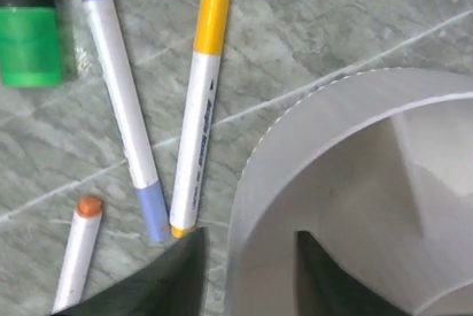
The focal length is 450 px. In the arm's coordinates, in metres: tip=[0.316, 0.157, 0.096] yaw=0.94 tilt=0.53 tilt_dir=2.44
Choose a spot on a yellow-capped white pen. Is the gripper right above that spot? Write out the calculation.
Yellow-capped white pen: at (199, 106)
Spot straight below the gripper: (248, 168)
Error right in the image ≈ -0.022 m
Error up in the image ≈ 0.032 m
Image right, in the arm's axes = (cos(yaw), sin(yaw)) = (cos(0.94), sin(0.94)) = (0.590, 0.808)
Image up, in the arm's axes = (-sin(yaw), cos(yaw)) = (-0.808, 0.590)
Move = error right · image right + error up · image up = -0.022 · (0.590, 0.808) + 0.032 · (-0.808, 0.590) = (-0.039, 0.001) m
New position = tip + move = (0.316, 0.157) + (-0.039, 0.001) = (0.277, 0.158) m
Distance to move = √((-0.039)² + 0.001²) = 0.039 m
Lined up (within 0.02 m)? 0.039 ≥ 0.02, so no
